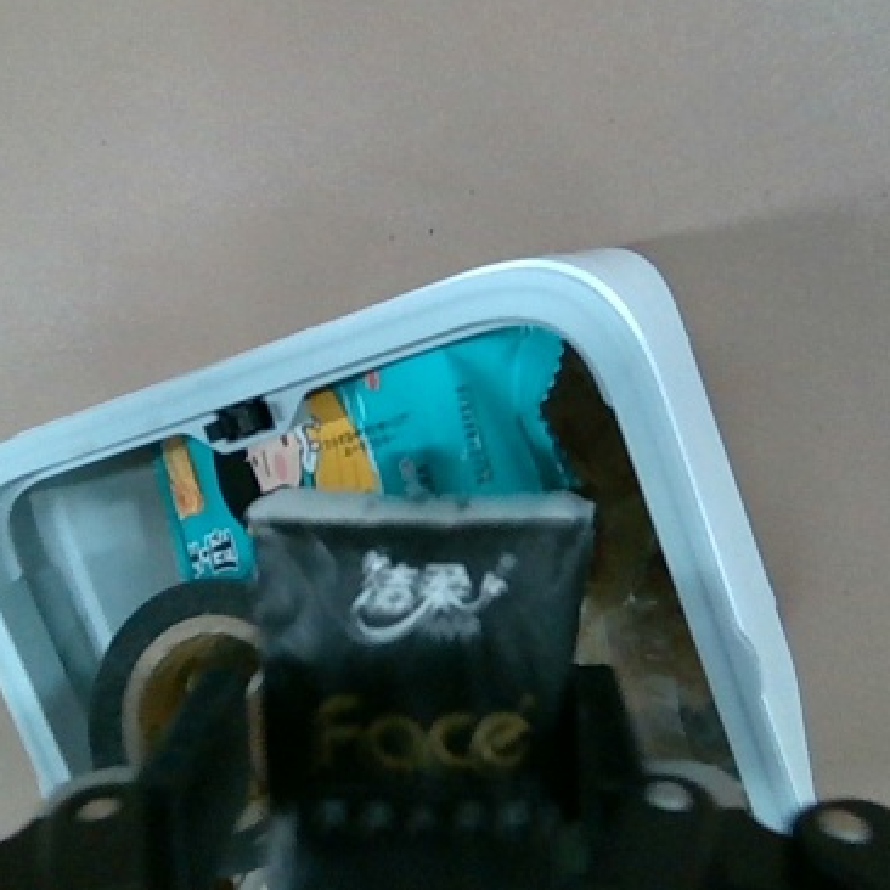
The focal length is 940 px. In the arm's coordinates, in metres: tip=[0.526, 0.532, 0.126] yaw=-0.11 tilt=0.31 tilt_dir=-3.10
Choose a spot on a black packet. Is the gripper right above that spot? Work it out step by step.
Black packet: at (419, 633)
Spot straight below the gripper: (405, 708)
Offset right in the picture ~ 0.012 m
Offset up in the picture ~ 0.026 m
Picture right, in the arm's axes = (cos(yaw), sin(yaw)) = (cos(-0.11), sin(-0.11)) = (0.994, -0.110)
Picture up, in the arm's axes = (-sin(yaw), cos(yaw)) = (0.110, 0.994)
Move = offset right * picture right + offset up * picture up = 0.012 * (0.994, -0.110) + 0.026 * (0.110, 0.994) = (0.015, 0.025) m
New position = tip + move = (0.526, 0.532) + (0.015, 0.025) = (0.541, 0.557) m
Distance to move = sqrt(0.015**2 + 0.025**2) = 0.029 m
Lined up (within 0.02 m)? 0.029 >= 0.02, so no
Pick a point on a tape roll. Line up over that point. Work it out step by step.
Tape roll: at (159, 657)
Spot straight below the gripper: (405, 708)
Offset right in the picture ~ -0.063 m
Offset up in the picture ~ -0.007 m (measured in the arm's xy plane; from this camera angle, the point appears above the landing spot)
Picture right, in the arm's axes = (cos(yaw), sin(yaw)) = (cos(-0.11), sin(-0.11)) = (0.994, -0.110)
Picture up, in the arm's axes = (-sin(yaw), cos(yaw)) = (0.110, 0.994)
Move = offset right * picture right + offset up * picture up = -0.063 * (0.994, -0.110) + (-0.007) * (0.110, 0.994) = (-0.063, 0.000) m
New position = tip + move = (0.526, 0.532) + (-0.063, 0.000) = (0.463, 0.532) m
Distance to move = sqrt((-0.063)**2 + 0.000**2) = 0.063 m
Lined up before the move (within 0.02 m)? 0.063 >= 0.02, so no
